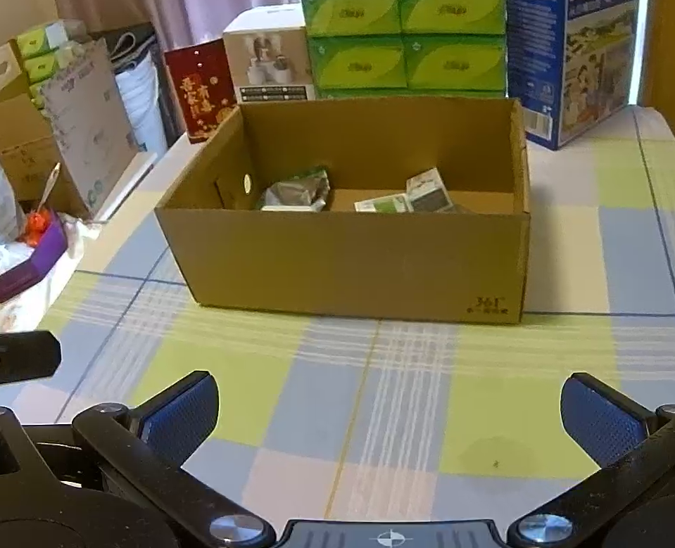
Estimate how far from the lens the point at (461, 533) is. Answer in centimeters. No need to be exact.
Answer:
around 6 cm
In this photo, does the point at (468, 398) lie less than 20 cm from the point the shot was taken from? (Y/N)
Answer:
N
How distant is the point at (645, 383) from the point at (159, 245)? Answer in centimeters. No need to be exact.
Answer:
around 56 cm
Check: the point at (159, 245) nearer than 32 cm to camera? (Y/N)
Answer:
N
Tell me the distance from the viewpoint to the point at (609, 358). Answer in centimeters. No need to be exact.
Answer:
around 41 cm
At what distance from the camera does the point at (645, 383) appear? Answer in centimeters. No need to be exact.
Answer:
around 38 cm
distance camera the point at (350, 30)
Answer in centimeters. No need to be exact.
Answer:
around 63 cm
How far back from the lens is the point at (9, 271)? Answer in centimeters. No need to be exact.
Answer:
around 104 cm
